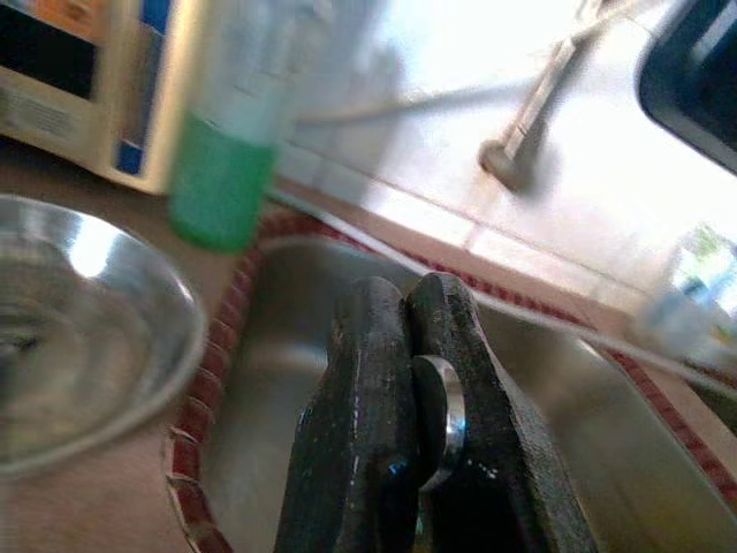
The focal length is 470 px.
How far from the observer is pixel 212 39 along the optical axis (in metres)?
0.253

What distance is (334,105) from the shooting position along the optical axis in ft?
1.448

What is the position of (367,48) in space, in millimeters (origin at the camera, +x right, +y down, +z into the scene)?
(-5, -210, 419)

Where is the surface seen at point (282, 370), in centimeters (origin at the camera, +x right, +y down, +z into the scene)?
(-8.7, 8.8, 44.3)

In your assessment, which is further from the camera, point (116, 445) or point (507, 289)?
point (507, 289)

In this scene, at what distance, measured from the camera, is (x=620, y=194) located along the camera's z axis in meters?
0.519

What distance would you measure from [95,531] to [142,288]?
0.110 metres

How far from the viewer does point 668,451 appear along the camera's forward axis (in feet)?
1.326

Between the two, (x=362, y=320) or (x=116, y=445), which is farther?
(x=116, y=445)

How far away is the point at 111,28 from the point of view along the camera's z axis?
0.807 feet

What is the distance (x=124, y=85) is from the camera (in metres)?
0.261

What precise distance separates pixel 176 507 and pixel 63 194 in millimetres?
214

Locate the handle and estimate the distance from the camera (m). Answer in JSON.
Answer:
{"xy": [445, 416], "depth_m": 0.061}

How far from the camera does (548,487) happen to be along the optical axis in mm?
57

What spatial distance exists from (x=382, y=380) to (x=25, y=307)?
210mm

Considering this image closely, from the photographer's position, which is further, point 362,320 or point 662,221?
point 662,221

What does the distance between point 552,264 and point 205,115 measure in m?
0.433

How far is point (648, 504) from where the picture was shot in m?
0.402
